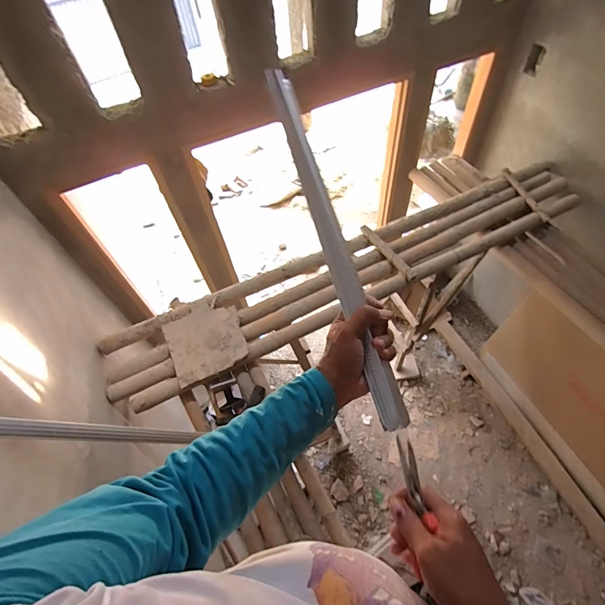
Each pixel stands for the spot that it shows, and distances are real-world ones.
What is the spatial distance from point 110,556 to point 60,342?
1.401m

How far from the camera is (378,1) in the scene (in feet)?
5.820

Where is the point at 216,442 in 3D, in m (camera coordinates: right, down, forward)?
(-0.098, 0.160, 0.406)

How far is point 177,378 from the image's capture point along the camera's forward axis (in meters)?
1.610

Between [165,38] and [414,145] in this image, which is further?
[414,145]

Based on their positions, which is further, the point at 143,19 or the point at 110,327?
the point at 110,327

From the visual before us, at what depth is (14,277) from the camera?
4.463ft

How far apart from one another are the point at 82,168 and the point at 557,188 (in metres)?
2.701

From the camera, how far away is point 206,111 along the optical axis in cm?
173.1

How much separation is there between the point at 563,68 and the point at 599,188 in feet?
2.440

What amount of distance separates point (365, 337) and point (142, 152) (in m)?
1.773

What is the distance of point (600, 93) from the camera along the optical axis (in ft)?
6.502

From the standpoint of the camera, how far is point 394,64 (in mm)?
2011

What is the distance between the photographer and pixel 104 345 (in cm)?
178.9

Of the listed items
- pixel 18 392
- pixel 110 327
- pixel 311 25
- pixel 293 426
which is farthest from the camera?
pixel 110 327

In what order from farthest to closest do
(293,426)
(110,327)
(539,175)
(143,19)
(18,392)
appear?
(539,175), (110,327), (143,19), (18,392), (293,426)

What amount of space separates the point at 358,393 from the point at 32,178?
1914mm

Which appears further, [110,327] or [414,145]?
[414,145]

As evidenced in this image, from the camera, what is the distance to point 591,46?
193.7 centimetres

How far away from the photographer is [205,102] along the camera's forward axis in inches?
66.92

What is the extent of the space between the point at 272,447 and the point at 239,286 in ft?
5.124

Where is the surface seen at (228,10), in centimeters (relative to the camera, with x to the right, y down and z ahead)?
(-32.0, -126.4, 153.8)

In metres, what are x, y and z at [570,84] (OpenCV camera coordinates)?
(1.588, -1.294, 2.105)
